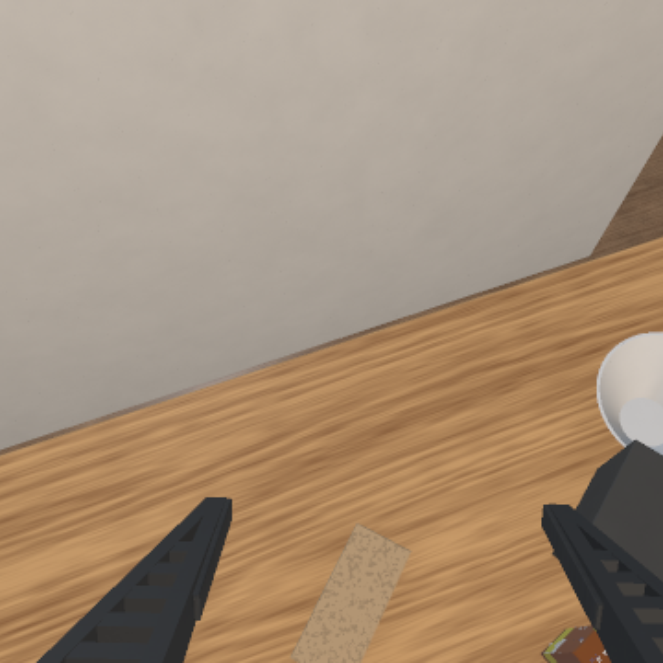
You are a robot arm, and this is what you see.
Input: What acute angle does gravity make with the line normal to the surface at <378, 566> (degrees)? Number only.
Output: 0
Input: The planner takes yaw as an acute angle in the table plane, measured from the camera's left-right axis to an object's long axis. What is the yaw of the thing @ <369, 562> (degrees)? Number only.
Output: 62
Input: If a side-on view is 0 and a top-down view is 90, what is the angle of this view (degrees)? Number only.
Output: 64
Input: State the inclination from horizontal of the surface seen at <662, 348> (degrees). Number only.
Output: 59
